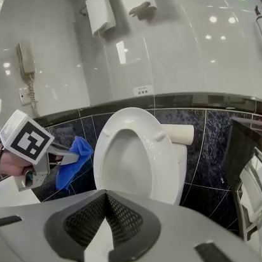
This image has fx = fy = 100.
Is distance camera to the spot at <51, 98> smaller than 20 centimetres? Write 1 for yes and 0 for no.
0
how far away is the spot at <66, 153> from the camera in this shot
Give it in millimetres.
From the viewpoint of this photo, the spot at <66, 153> is 187 millimetres away.
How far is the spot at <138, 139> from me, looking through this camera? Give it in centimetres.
Measured from the camera, the spot at <138, 139> is 33.7 centimetres away.
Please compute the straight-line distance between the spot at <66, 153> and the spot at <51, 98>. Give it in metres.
The distance of the spot at <66, 153> from the spot at <51, 98> is about 0.436 metres.
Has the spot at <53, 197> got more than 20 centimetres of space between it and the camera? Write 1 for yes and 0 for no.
1
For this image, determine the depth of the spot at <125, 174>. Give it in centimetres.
The spot at <125, 174> is at a depth of 36.9 centimetres.
